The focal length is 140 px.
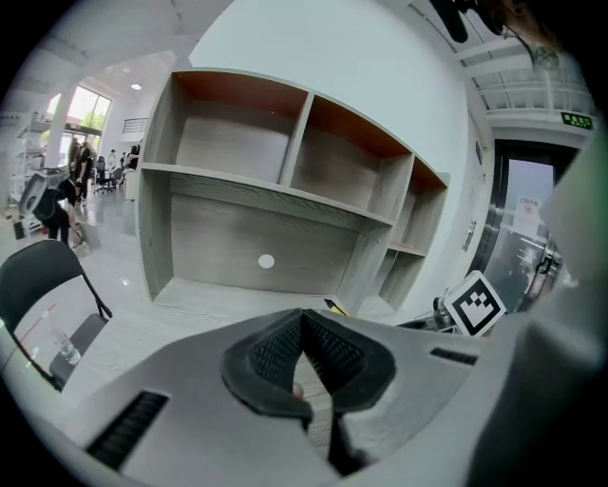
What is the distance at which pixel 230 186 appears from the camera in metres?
0.332

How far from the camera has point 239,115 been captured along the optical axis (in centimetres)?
28.8

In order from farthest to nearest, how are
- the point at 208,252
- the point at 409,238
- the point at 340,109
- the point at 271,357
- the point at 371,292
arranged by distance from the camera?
1. the point at 371,292
2. the point at 409,238
3. the point at 208,252
4. the point at 340,109
5. the point at 271,357

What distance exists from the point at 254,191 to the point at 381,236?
379 millimetres

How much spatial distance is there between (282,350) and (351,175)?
475 mm

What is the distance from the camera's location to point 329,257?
497mm

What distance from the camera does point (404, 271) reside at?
1.770 feet

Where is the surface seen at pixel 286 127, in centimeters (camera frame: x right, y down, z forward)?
(-4.4, -31.1, 33.1)

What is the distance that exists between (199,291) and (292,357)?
0.430m

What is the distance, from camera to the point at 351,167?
41.2cm

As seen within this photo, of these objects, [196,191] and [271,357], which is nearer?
[271,357]

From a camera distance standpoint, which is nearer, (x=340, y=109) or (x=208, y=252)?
(x=340, y=109)

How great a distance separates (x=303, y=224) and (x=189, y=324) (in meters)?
0.408

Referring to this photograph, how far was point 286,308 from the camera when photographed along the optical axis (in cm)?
42.1

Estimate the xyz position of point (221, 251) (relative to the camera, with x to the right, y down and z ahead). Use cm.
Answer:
(-24.4, 3.1, 39.9)

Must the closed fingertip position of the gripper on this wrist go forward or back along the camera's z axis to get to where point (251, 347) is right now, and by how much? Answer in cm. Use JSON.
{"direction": "back", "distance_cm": 5.9}

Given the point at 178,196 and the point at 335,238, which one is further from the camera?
the point at 335,238

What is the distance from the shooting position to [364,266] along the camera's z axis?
44.1cm

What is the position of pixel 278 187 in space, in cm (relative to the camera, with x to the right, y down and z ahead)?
(-4.4, -10.0, 25.7)

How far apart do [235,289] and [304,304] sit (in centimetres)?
23.8

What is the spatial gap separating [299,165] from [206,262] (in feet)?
1.318

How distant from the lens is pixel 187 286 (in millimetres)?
369

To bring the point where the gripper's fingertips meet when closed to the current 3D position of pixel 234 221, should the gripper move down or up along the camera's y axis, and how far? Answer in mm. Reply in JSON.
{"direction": "up", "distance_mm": 111}

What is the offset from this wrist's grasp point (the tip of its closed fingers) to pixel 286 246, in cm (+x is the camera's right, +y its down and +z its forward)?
(-5.8, -3.6, 33.7)

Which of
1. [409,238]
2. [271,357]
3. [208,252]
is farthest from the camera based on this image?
[409,238]

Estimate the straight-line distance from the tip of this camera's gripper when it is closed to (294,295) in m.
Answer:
0.418

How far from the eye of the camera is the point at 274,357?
0.211ft
